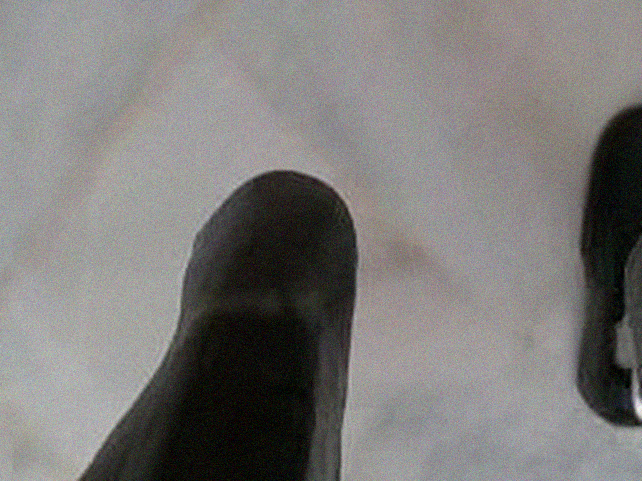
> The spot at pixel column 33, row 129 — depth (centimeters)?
62.4 centimeters.
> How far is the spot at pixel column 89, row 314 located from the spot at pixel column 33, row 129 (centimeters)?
11.8 centimeters.
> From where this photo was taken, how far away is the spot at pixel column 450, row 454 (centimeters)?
63.6 centimeters.
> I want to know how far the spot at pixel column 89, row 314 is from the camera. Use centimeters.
64.2 centimeters.
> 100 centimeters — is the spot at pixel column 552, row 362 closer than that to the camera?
Yep.
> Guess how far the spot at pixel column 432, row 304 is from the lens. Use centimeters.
62.2 centimeters.
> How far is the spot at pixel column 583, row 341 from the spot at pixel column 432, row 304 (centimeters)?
9.7 centimeters.
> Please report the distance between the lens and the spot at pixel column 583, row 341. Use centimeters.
61.8 centimeters.
